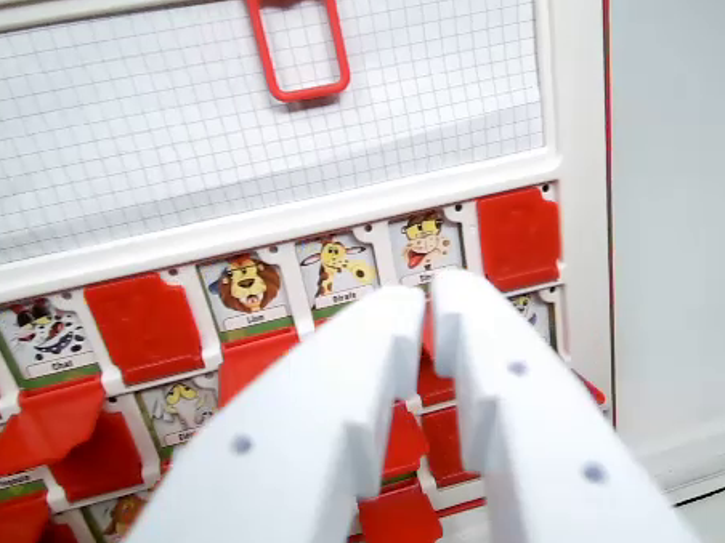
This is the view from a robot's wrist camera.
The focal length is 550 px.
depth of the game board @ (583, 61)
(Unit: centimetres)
16.8 centimeters
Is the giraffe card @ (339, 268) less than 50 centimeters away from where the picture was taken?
yes
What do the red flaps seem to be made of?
Shiny plastic
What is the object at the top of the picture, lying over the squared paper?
A red rectangular frame
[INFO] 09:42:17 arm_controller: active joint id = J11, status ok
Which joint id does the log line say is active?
The active joint id is J11.
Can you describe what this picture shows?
White gripper fingers reach over a game board with cartoon animal cards, some hidden by red flaps, below a panel of squared paper.
